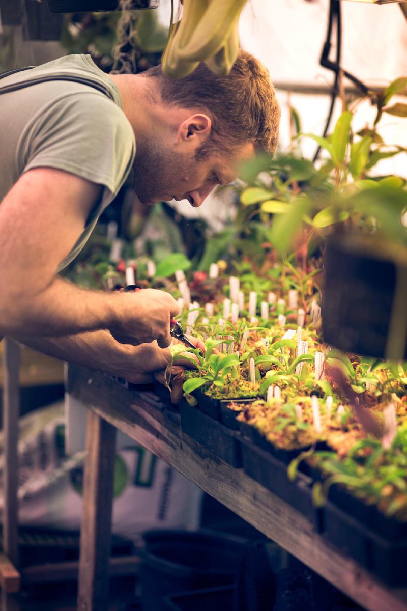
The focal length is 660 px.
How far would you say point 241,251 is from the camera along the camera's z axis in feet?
8.42

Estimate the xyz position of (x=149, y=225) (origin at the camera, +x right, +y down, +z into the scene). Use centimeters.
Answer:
(-22, -33, 274)

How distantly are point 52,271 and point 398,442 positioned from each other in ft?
1.95

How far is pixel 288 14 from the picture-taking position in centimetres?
283

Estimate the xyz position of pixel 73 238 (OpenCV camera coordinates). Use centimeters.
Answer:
(-21, -11, 108)

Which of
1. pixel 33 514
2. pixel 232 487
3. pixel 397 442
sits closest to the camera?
pixel 397 442

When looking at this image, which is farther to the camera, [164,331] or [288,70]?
[288,70]

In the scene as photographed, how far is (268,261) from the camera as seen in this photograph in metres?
2.36

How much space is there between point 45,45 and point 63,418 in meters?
1.51

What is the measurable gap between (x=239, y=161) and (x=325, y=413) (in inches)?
23.6

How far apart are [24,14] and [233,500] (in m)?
1.73

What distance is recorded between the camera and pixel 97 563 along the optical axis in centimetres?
190

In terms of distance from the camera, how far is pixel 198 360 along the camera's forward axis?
1.40 metres

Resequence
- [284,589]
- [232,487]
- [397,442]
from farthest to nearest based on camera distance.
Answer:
1. [284,589]
2. [232,487]
3. [397,442]

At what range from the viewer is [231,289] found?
6.44 feet

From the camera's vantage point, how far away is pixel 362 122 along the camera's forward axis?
3025 millimetres

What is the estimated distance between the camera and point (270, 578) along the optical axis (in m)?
1.53

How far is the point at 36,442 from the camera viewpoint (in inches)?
107

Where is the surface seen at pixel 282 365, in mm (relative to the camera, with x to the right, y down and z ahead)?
(159, 121, 1340)

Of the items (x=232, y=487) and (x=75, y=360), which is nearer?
(x=232, y=487)

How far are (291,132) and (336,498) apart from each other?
162 cm

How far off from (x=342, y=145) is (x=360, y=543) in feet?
3.42
